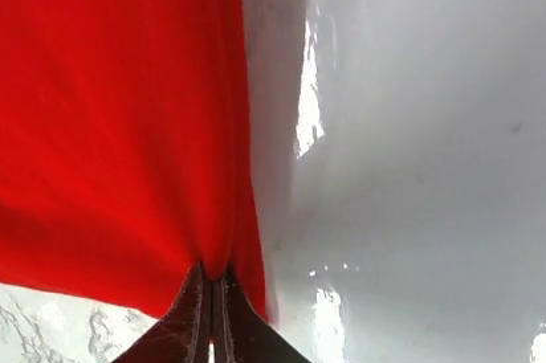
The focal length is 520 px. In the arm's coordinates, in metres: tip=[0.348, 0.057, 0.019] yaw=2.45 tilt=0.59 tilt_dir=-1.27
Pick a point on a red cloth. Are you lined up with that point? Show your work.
Red cloth: at (24, 114)
Spot straight below the gripper: (223, 269)
Gap right in the picture ≈ -0.066 m
Gap up in the picture ≈ 0.037 m
Picture right, in the arm's axes = (cos(yaw), sin(yaw)) = (cos(2.45), sin(2.45)) = (-0.770, 0.638)
Picture up, in the arm's axes = (-sin(yaw), cos(yaw)) = (-0.638, -0.770)
Move = gap right × picture right + gap up × picture up = -0.066 × (-0.770, 0.638) + 0.037 × (-0.638, -0.770) = (0.027, -0.071) m
New position = tip + move = (0.348, 0.057) + (0.027, -0.071) = (0.375, -0.014) m
Distance to move = √(0.027² + (-0.071)²) = 0.076 m
Lined up (within 0.02 m)? 0.076 ≥ 0.02, so no
